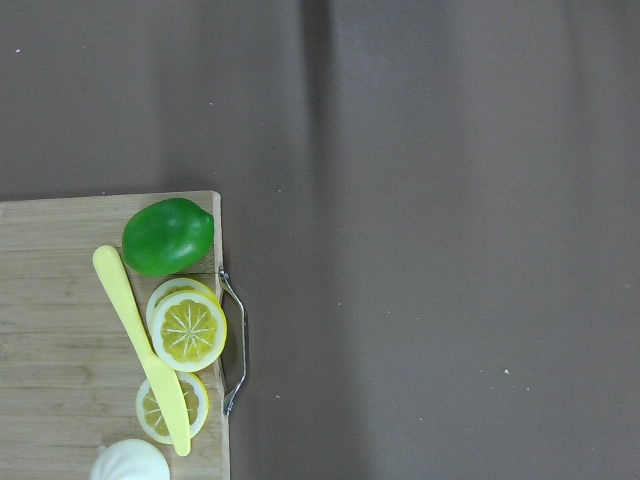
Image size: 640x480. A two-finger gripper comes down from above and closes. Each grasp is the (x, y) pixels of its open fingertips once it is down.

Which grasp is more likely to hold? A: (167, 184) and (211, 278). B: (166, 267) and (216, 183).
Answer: A

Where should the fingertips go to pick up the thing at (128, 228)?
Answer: [[155, 196], [197, 279]]

